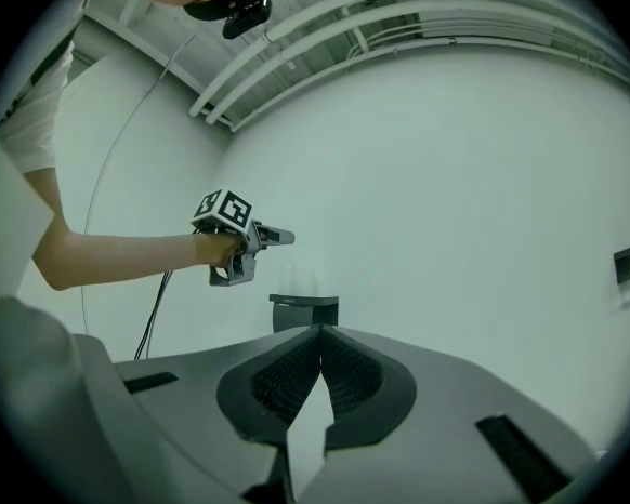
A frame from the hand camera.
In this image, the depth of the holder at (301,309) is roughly 0.379 m.
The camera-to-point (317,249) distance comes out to 0.508 m.
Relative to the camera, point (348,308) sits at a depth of 0.415 m.
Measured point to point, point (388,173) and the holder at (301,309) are 0.465 m apart.
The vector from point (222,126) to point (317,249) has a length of 1.682 m.
